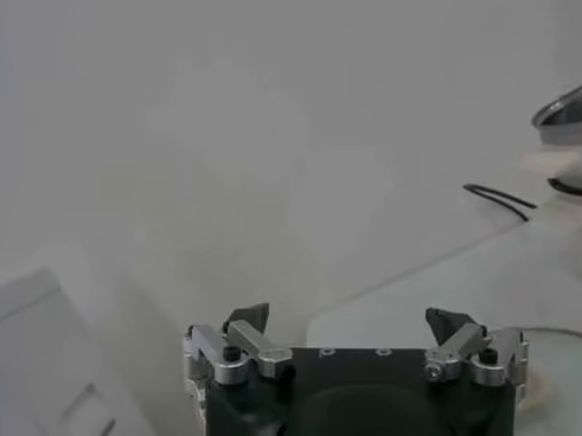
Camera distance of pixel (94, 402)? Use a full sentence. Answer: Pixel (94, 402) sits 593mm from the camera.
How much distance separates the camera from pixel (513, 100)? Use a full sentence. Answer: Pixel (513, 100) is at a depth of 640mm.
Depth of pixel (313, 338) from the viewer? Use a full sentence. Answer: From the lens, pixel (313, 338) is about 666mm away.
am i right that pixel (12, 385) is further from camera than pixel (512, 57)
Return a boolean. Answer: false
